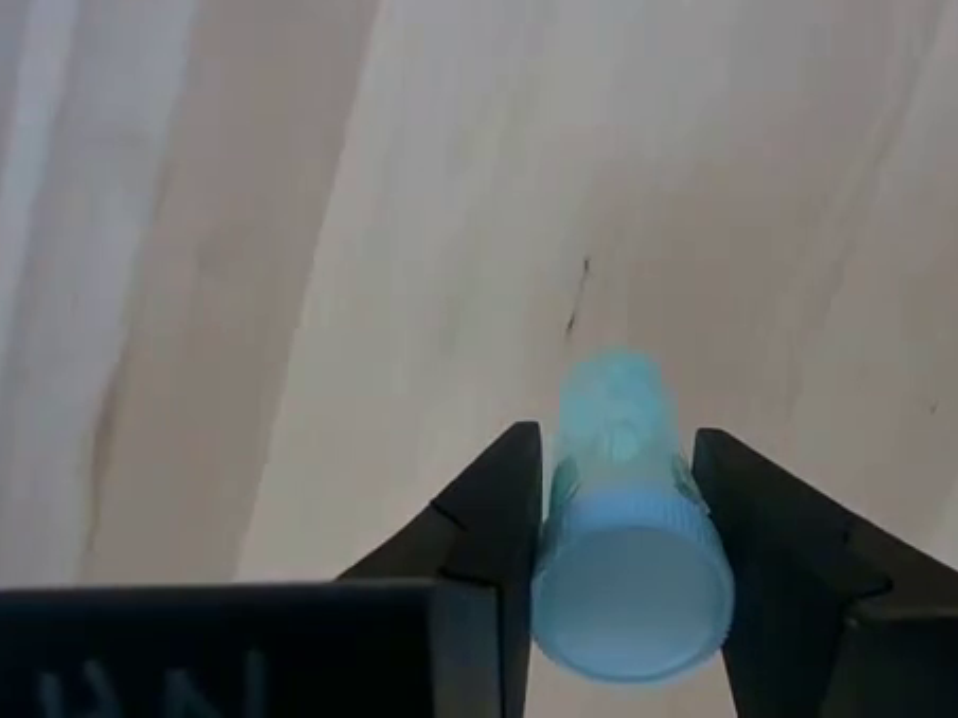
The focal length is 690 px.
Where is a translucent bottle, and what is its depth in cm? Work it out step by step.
Position in the image: (632, 587)
Edges: (547, 517), (706, 517)
Size in the image = 706 - 547 = 159 px
True size ≈ 1.9 cm
Distance from the camera = focal length · true size / size in the image = 690 · 1.9 / 159 = 8.2 cm
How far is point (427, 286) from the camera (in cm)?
19.1
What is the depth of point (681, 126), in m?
0.181
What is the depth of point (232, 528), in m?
0.205
